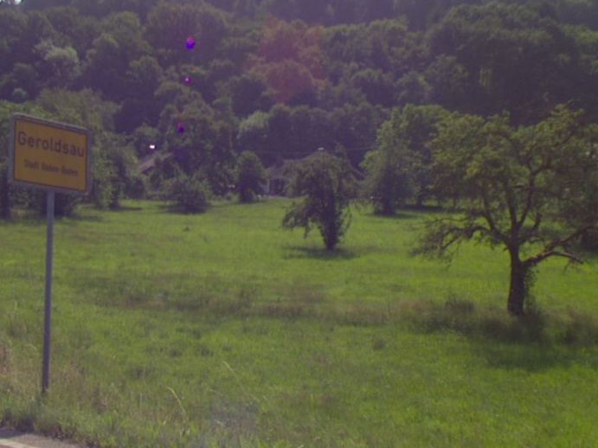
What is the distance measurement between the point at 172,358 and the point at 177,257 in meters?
23.9

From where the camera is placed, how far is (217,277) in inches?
1449

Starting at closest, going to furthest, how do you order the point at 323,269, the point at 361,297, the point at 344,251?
the point at 361,297, the point at 323,269, the point at 344,251

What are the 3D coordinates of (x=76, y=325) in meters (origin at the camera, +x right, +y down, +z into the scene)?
(-6.49, 2.89, 24.58)

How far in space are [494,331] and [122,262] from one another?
20.3 meters

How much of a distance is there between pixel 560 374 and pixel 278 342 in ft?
23.0

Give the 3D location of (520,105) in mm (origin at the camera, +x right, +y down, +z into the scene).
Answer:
(7100, -3786, 29829)

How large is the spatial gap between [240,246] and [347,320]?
2687 centimetres

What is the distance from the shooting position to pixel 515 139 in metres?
27.7

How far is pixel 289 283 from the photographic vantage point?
35.9 m

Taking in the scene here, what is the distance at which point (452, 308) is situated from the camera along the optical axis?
29.5 metres

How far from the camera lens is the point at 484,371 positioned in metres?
21.4

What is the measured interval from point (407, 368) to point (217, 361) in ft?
14.8

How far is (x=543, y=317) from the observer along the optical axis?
28160mm

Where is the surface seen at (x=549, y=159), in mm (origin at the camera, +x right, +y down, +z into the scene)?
(7757, -1977, 28873)

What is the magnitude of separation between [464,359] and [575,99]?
10500 mm

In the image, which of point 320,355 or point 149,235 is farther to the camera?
point 149,235

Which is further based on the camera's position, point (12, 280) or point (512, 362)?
point (12, 280)

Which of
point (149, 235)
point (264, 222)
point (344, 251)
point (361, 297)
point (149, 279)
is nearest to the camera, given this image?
point (361, 297)

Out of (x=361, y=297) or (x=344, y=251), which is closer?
(x=361, y=297)

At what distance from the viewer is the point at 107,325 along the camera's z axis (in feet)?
81.5

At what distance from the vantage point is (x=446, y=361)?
22495mm

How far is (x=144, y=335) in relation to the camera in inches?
931
